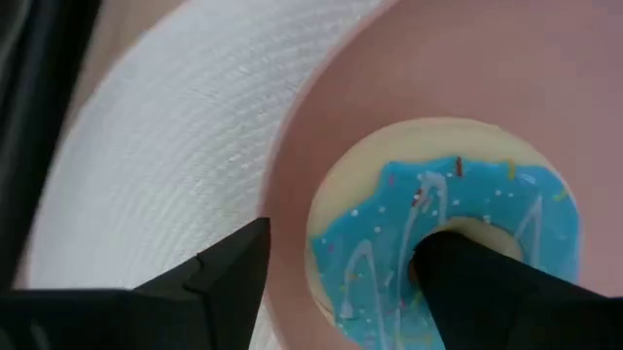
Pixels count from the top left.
sideways offset of the blue donut near (389, 222) from fingertips (centimetres; use signs: + is right): +1.1
